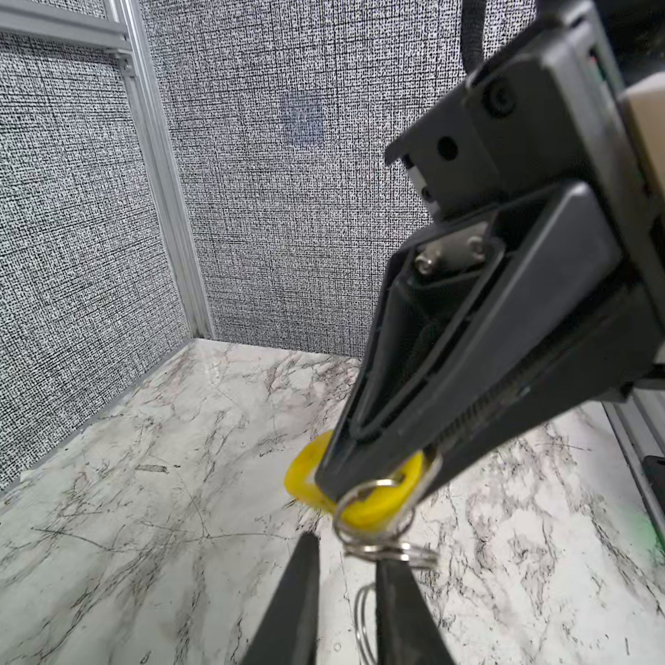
how much left or right till im lined up with the yellow-tagged key seen at (367, 510)
No need to be exact.

right by 5 millimeters

